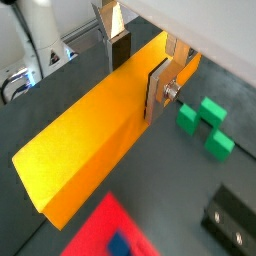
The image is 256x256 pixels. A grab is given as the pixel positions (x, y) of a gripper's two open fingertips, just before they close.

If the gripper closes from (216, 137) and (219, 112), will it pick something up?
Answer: Yes

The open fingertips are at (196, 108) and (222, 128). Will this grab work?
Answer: Yes

